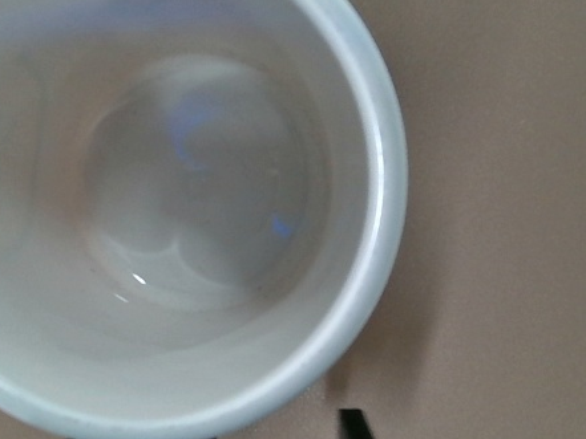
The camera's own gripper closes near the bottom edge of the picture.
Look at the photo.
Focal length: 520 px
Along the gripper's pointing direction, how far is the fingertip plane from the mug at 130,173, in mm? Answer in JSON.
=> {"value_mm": 17}
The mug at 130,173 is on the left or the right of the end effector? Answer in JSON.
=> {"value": "left"}
